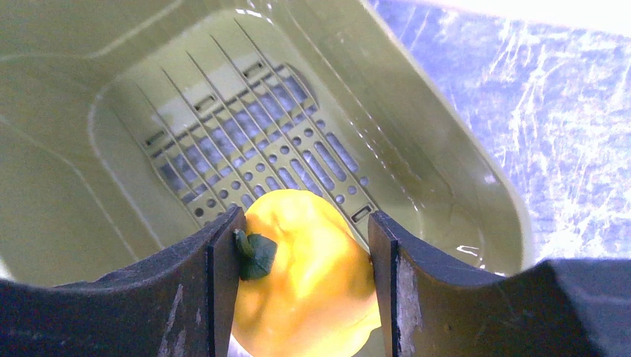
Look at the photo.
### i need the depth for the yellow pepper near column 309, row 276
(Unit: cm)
12.1 centimeters

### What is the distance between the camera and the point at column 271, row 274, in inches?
5.0 inches

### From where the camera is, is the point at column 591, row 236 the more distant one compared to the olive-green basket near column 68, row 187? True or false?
true

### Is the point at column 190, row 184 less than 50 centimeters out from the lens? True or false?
true

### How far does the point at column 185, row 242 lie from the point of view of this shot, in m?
0.103 meters

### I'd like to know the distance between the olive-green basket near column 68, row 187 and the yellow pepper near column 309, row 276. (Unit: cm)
26.1 centimeters

